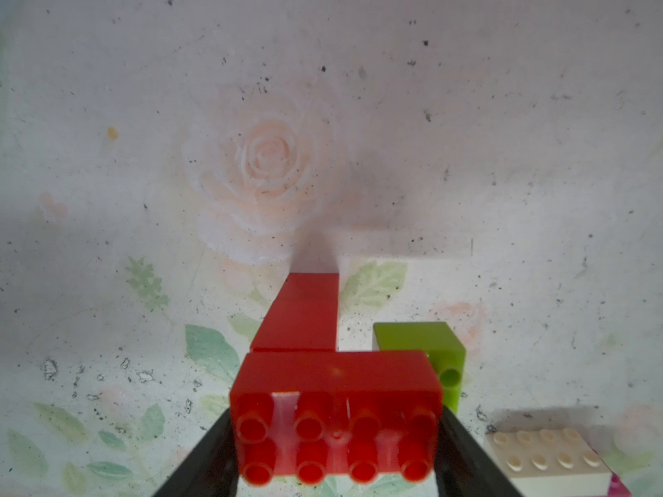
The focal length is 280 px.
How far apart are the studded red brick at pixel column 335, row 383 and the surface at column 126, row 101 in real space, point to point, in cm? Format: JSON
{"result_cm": 17.4}
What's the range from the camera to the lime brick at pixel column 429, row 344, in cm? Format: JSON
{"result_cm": 10.7}
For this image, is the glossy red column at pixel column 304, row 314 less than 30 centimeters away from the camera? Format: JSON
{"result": true}
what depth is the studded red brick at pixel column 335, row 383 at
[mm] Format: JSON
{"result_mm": 84}
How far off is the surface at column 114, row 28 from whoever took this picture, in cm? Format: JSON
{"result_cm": 14.7}
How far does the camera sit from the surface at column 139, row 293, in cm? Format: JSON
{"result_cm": 18.5}
